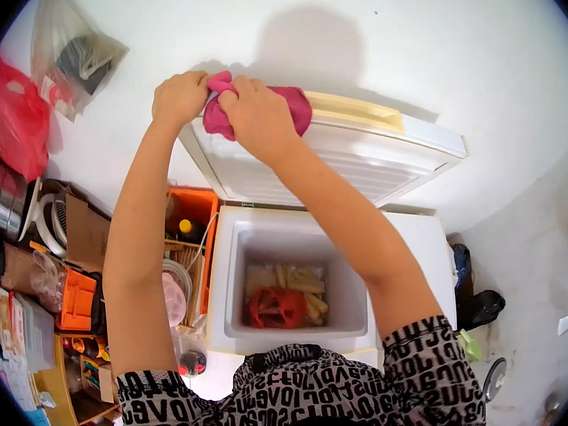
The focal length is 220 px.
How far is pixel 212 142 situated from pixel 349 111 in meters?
0.240

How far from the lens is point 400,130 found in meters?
0.306

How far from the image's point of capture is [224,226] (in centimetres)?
76.5

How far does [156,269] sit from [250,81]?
267 mm

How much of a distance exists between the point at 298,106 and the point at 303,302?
36.77 inches

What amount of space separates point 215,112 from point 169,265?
47.4 cm

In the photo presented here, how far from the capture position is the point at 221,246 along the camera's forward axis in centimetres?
73.0

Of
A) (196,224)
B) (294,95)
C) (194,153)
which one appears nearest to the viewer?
(294,95)

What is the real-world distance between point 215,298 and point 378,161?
0.611 metres

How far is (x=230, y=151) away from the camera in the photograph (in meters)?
0.387

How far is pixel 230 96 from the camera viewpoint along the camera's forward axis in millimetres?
243

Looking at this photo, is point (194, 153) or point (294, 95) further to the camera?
point (194, 153)

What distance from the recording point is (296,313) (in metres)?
0.929

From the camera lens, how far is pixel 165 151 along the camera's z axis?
0.242 meters

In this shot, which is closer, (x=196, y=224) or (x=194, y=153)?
(x=194, y=153)

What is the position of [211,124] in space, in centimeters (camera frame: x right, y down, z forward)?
(-10.3, -12.4, 28.0)

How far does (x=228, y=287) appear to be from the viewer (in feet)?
2.223

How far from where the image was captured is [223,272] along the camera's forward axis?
69.0 centimetres

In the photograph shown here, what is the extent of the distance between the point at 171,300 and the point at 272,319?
484mm

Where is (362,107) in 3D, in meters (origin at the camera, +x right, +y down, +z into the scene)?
(0.124, -0.168, 0.303)

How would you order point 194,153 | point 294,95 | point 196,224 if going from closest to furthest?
point 294,95
point 194,153
point 196,224

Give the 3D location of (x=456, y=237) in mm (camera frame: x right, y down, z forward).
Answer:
(1164, 172, 1142)
